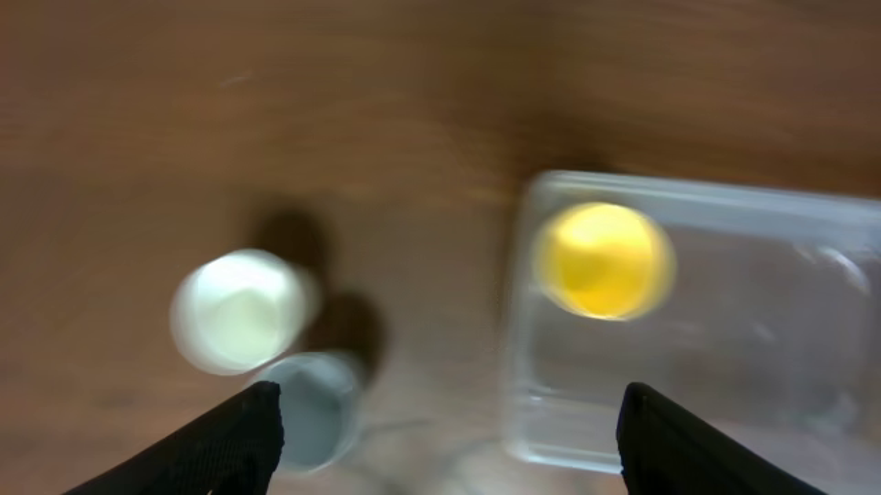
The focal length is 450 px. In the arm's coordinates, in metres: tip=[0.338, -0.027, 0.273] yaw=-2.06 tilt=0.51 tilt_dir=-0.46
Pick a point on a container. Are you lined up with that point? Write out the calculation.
Container: at (799, 359)
Spot straight below the gripper: (447, 312)
Gap right in the image ≈ 0.297 m
Gap up in the image ≈ -0.037 m
Image right, in the arm's axes = (cos(yaw), sin(yaw)) = (cos(-2.06), sin(-2.06)) = (-0.470, -0.883)
Image up, in the arm's axes = (-sin(yaw), cos(yaw)) = (0.883, -0.470)
Move = gap right × image right + gap up × image up = 0.297 × (-0.470, -0.883) + (-0.037) × (0.883, -0.470) = (-0.172, -0.245) m
Target = tip + move = (0.338, -0.027) + (-0.172, -0.245) = (0.166, -0.272) m
Length of the move = √((-0.172)² + (-0.245)²) = 0.299 m
Lined up (within 0.02 m)? 0.299 ≥ 0.02, so no
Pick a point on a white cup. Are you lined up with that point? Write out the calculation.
White cup: at (244, 310)
Spot straight below the gripper: (447, 312)
Gap right in the image ≈ -0.152 m
Gap up in the image ≈ 0.003 m
Image right, in the arm's axes = (cos(yaw), sin(yaw)) = (cos(-2.06), sin(-2.06)) = (-0.470, -0.883)
Image up, in the arm's axes = (-sin(yaw), cos(yaw)) = (0.883, -0.470)
Move = gap right × image right + gap up × image up = -0.152 × (-0.470, -0.883) + 0.003 × (0.883, -0.470) = (0.074, 0.133) m
Target = tip + move = (0.338, -0.027) + (0.074, 0.133) = (0.412, 0.106) m
Length of the move = √(0.074² + 0.133²) = 0.152 m
Lined up (within 0.02 m)? 0.152 ≥ 0.02, so no
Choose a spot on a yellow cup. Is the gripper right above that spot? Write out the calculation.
Yellow cup: at (602, 259)
Spot straight below the gripper: (447, 312)
Gap right in the image ≈ 0.103 m
Gap up in the image ≈ 0.042 m
Image right, in the arm's axes = (cos(yaw), sin(yaw)) = (cos(-2.06), sin(-2.06)) = (-0.470, -0.883)
Image up, in the arm's axes = (-sin(yaw), cos(yaw)) = (0.883, -0.470)
Move = gap right × image right + gap up × image up = 0.103 × (-0.470, -0.883) + 0.042 × (0.883, -0.470) = (-0.011, -0.111) m
Target = tip + move = (0.338, -0.027) + (-0.011, -0.111) = (0.327, -0.138) m
Length of the move = √((-0.011)² + (-0.111)²) = 0.112 m
Lined up (within 0.02 m)? 0.112 ≥ 0.02, so no
